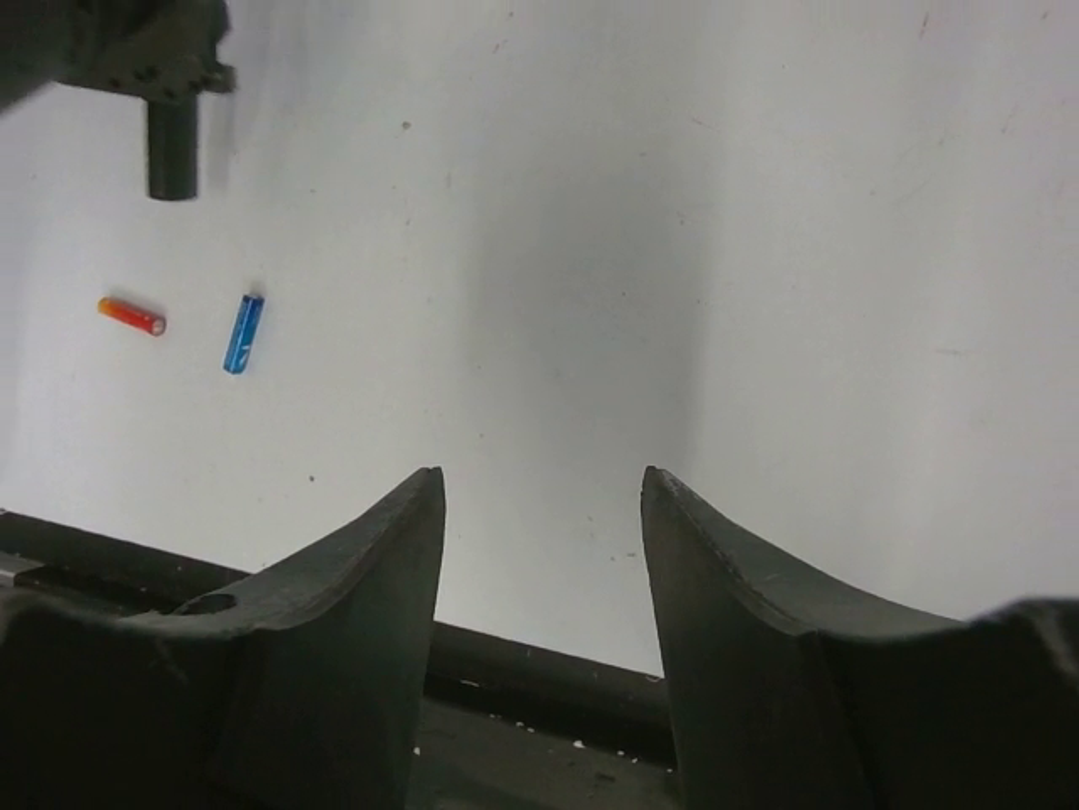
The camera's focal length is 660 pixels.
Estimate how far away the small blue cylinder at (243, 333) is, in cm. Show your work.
Actual size ≈ 4.4 cm
Edge pixels: (232, 374), (254, 296)
Apparent size = √((254 − 232)² + (374 − 296)²) = 81 px
Distance = focal length × actual size ÷ apparent size = 660 × 4.4 ÷ 81 = 35.9 cm
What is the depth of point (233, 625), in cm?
6.6
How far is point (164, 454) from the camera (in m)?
0.385
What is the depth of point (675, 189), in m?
0.286
